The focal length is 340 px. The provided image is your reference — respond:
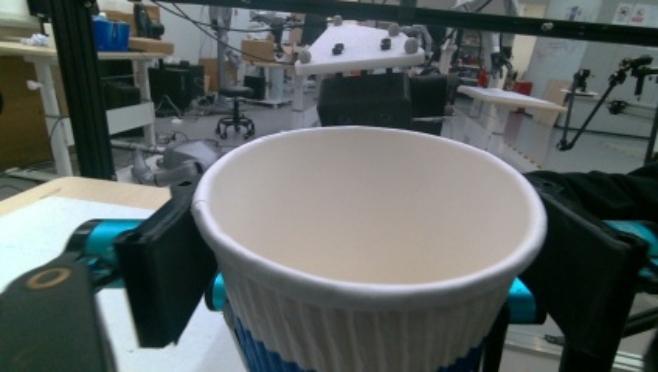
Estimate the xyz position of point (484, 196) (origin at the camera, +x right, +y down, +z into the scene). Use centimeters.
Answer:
(3.9, 0.3, 8.5)

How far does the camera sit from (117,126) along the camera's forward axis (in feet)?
7.005

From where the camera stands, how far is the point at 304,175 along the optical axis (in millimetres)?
103

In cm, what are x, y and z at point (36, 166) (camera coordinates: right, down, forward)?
(-180.1, -12.0, 205.6)

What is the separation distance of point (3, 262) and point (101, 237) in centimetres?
40.8

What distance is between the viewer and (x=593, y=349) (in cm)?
6.3

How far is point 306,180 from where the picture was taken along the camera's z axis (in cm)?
10.3

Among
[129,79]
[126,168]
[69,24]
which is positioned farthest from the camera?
[129,79]

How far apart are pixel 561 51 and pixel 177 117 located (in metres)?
4.052

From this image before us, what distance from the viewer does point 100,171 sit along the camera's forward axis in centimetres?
122.3

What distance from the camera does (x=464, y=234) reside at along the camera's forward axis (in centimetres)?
8.9

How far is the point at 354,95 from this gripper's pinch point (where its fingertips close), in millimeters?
54

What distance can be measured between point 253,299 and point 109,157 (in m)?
1.433

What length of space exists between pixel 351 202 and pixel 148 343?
2.53 inches

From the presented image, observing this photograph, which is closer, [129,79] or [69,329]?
[69,329]

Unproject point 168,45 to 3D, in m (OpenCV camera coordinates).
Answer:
(-1.170, -1.022, 2.435)

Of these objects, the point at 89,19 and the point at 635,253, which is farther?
the point at 89,19

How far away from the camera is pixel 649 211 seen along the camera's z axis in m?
0.304

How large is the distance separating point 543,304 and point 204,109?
151.01 inches

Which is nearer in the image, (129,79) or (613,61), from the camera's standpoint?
(613,61)

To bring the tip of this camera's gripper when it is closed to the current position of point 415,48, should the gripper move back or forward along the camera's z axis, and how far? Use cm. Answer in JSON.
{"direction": "forward", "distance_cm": 1.9}

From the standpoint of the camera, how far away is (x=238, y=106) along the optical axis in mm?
3203

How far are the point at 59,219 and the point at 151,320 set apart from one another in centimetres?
50.1

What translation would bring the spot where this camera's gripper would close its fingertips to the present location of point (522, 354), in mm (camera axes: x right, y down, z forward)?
(165, 145, 189)

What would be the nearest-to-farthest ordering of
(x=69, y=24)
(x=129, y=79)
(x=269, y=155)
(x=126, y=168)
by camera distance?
(x=269, y=155) → (x=69, y=24) → (x=126, y=168) → (x=129, y=79)

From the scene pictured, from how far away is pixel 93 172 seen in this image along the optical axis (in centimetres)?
121.7

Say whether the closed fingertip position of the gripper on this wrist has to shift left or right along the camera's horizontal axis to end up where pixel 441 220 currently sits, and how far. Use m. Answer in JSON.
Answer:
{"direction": "right", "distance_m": 0.022}
